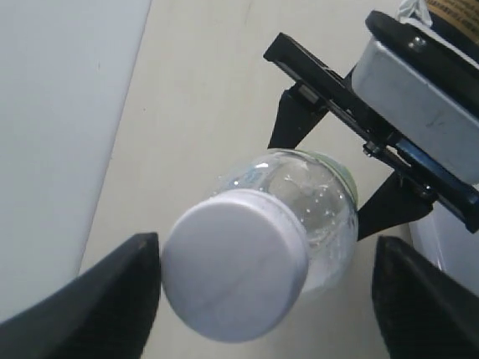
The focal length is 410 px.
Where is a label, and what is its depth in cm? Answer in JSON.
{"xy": [447, 2], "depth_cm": 20.9}
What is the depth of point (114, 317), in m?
0.088
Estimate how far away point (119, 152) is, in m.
0.449
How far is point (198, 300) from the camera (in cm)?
10.7
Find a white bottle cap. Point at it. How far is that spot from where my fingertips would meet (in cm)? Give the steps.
Where the fingertips would meet: pixel (271, 265), depth ≈ 12.0 cm
White bottle cap: pixel (235, 255), depth ≈ 10.5 cm
Forward = object depth − fingertip depth = 10.5 − 12.0 = -1.5 cm
Right of the fingertips ≈ -0.9 cm
Down from the fingertips ≈ -0.6 cm
Straight-line distance = √(forward² + right² + down²) = √((-1.5)² + (-0.9)² + (-0.6)²) = 1.8 cm
